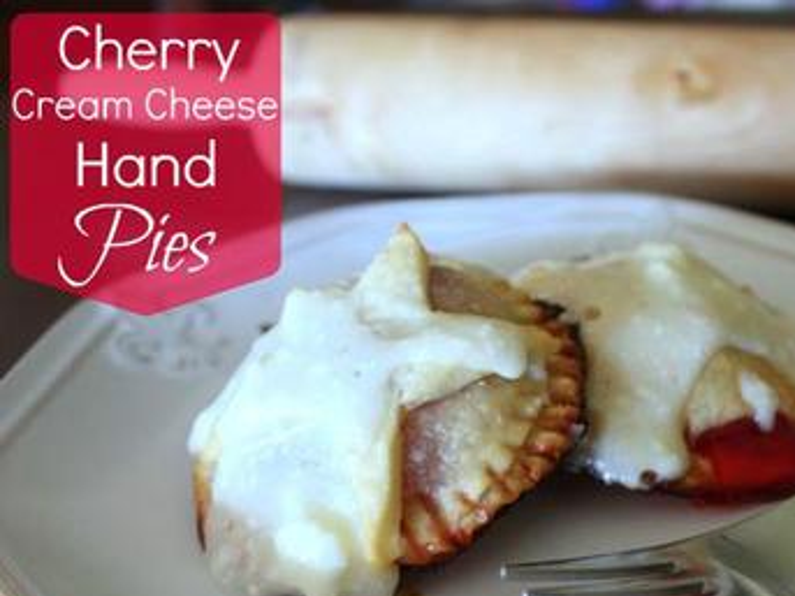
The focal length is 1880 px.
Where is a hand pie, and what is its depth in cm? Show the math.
Position in the image: (381, 427)
Endpoints: (205, 548), (557, 311)
Size in the image = √((557 − 205)² + (548 − 311)²) = 424 px
Physical size ≈ 8.2 cm
Depth = focal length × physical size ÷ size in the image = 1880 × 8.2 ÷ 424 = 36.4 cm
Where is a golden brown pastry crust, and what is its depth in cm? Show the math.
Position in the image: (425, 420)
Endpoints: (202, 546), (569, 328)
Size in the image = √((569 − 202)² + (546 − 328)²) = 427 px
Physical size ≈ 8.3 cm
Depth = focal length × physical size ÷ size in the image = 1880 × 8.3 ÷ 427 = 36.5 cm
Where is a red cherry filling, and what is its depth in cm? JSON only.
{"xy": [754, 460], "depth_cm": 38.9}
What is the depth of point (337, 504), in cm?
35.7
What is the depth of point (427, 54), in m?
0.514
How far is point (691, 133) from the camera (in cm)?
49.5
